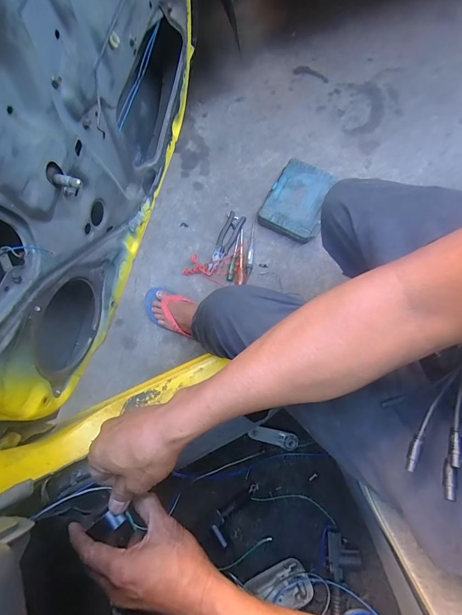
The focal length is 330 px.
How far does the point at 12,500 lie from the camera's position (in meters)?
0.417

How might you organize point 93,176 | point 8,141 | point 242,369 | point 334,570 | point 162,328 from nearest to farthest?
point 242,369 → point 8,141 → point 93,176 → point 334,570 → point 162,328

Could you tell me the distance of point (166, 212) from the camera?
1.028 metres

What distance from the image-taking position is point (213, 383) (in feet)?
1.012

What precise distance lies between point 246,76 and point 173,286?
802 mm

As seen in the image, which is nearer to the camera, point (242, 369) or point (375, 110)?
point (242, 369)

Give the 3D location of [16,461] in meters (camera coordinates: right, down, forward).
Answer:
(-0.316, 0.227, 0.479)

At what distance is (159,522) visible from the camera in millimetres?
350

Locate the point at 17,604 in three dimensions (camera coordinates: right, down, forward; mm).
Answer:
(-104, 145, 159)

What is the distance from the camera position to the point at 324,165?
3.409ft

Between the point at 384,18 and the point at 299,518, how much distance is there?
156.0 centimetres

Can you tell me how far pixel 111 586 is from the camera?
12.54 inches

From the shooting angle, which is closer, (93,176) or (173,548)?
(173,548)

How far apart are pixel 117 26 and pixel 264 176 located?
26.52 inches

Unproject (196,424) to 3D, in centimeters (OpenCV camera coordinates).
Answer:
(-3.1, 10.7, 29.8)

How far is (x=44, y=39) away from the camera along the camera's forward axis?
1.175 ft

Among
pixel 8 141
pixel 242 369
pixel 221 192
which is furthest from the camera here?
pixel 221 192

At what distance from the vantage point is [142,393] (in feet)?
2.004

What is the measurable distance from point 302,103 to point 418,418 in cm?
115.9

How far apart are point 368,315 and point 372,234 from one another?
11.43 inches

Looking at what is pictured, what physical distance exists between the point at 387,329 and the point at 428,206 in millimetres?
323

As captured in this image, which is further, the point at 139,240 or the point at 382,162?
the point at 382,162

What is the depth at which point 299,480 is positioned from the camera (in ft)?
2.092
